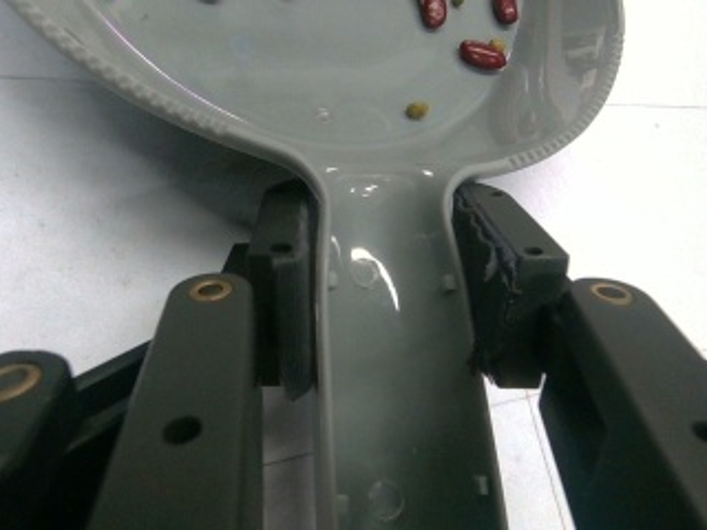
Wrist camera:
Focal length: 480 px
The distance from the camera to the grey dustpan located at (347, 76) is 0.13 m.
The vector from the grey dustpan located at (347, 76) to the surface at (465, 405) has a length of 0.09 m.
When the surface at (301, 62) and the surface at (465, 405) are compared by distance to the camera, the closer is the surface at (465, 405).
